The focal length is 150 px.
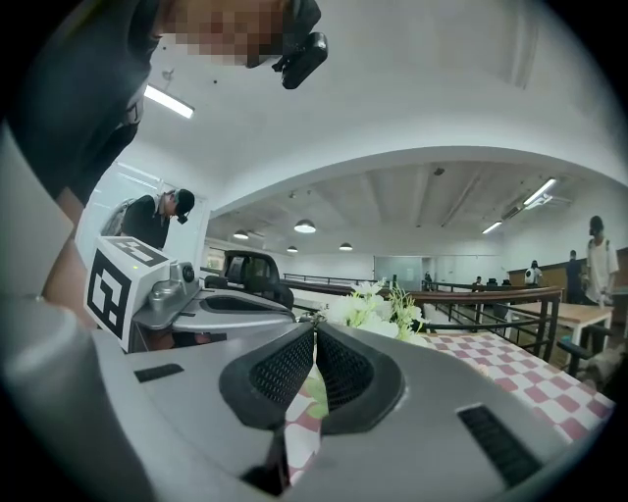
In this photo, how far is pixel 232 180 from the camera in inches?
99.15

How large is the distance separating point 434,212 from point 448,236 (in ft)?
5.374

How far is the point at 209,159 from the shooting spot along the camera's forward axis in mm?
2487

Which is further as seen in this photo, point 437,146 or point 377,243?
point 377,243

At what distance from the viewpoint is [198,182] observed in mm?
2383

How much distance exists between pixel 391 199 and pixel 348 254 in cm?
311.3

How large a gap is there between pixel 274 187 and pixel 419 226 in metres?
6.047

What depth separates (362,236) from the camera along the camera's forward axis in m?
6.306

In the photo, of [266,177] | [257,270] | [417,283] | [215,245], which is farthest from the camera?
[417,283]

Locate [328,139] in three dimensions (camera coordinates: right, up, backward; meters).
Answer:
(0.153, 1.276, -1.487)

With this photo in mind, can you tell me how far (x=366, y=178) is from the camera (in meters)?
3.393

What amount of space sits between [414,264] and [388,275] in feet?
4.513

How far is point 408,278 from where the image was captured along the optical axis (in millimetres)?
6243

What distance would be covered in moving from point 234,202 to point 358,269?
543.7 cm

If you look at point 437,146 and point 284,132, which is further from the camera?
point 284,132

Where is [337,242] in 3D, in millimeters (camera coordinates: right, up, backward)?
(1007, 305, -6695)

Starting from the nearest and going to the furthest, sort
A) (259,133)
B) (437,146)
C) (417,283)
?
(437,146)
(259,133)
(417,283)

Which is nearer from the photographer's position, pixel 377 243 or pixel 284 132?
pixel 284 132

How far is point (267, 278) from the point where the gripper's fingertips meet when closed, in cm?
63.4

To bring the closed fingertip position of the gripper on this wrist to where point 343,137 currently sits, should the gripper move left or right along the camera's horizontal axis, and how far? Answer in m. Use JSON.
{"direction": "right", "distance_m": 0.323}

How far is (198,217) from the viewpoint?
7.968 feet

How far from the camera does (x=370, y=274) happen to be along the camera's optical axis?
6.092 metres

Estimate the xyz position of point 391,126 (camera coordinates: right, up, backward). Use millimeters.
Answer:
(754, 1217, -1124)

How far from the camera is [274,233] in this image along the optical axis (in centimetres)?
635.0

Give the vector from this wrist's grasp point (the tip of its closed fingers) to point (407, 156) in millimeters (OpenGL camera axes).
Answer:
(845, 895, -974)

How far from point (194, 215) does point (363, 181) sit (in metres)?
3.906

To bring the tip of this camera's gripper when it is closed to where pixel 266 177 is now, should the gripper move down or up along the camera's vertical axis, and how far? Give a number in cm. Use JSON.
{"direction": "up", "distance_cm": 106.0}
